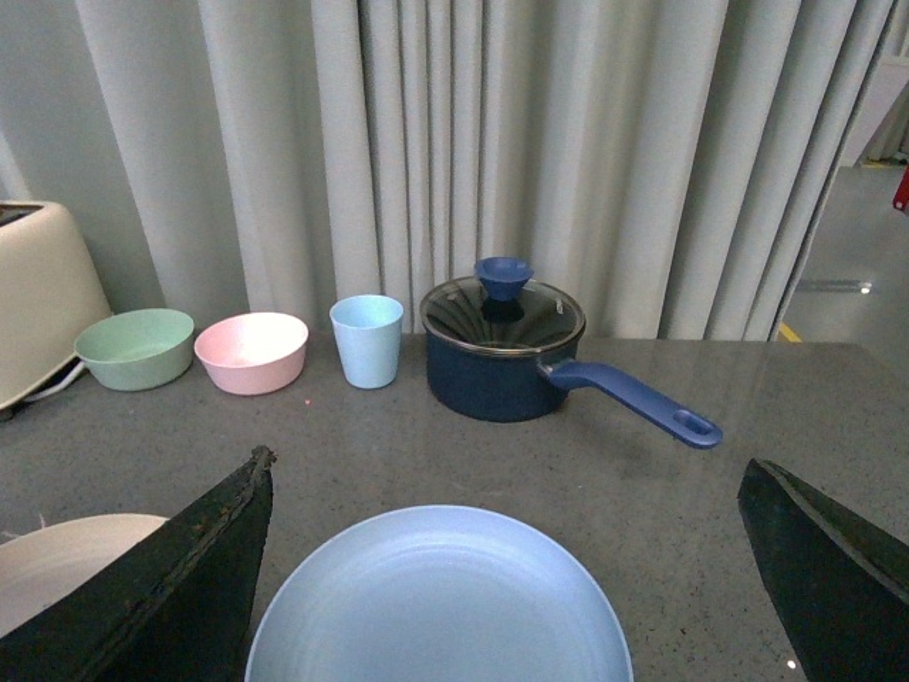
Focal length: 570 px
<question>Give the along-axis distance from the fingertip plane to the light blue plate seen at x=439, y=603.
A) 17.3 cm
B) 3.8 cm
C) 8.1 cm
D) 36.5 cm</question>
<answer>A)</answer>
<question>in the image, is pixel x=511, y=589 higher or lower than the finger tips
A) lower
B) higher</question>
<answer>A)</answer>
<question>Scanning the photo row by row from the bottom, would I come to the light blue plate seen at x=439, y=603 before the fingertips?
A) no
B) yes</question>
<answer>B)</answer>
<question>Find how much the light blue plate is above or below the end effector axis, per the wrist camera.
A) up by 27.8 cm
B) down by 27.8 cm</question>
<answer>B)</answer>
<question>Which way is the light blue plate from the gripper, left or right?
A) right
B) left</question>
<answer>B)</answer>
